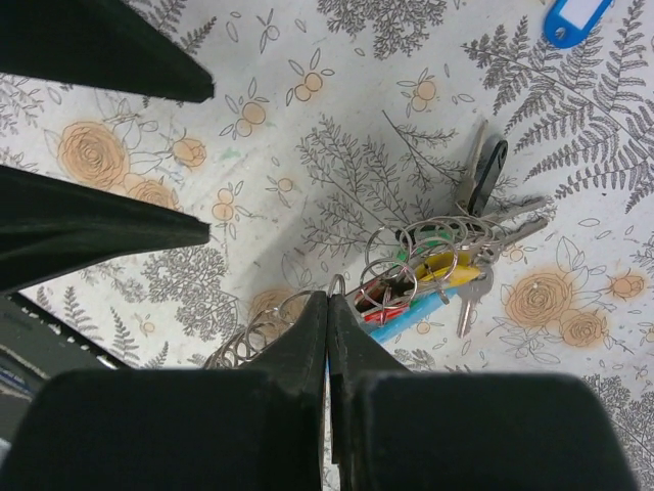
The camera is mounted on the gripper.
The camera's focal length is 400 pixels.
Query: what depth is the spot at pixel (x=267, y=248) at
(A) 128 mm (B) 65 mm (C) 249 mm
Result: (C)
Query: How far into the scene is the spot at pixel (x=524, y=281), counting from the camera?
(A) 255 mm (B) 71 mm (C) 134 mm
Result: (A)
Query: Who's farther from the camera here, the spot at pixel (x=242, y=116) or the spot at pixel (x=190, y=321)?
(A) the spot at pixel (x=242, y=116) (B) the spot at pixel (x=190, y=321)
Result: (B)
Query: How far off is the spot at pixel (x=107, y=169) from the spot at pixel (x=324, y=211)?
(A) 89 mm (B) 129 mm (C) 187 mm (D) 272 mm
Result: (B)
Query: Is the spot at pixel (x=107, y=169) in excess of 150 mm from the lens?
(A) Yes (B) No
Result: (A)
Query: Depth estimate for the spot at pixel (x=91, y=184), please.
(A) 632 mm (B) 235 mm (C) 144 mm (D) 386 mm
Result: (B)
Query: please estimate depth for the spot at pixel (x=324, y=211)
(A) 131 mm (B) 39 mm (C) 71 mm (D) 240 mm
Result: (D)
